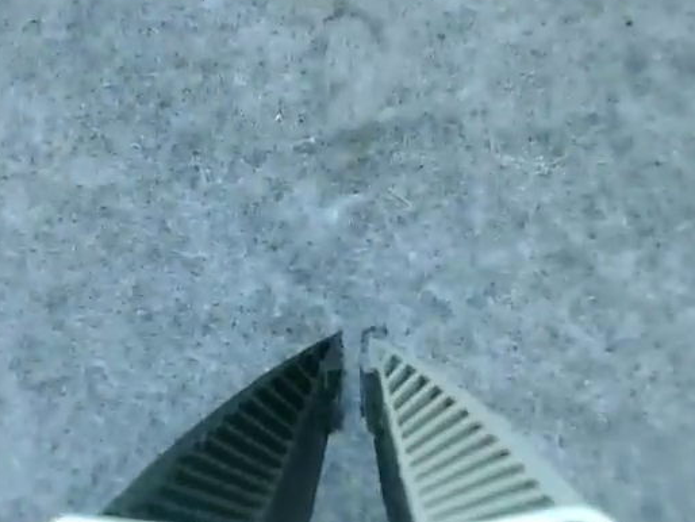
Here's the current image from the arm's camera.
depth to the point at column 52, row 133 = 16.6 centimeters
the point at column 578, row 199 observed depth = 13.3 centimeters
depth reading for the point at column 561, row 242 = 13.3 centimeters
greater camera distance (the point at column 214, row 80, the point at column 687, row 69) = The point at column 214, row 80
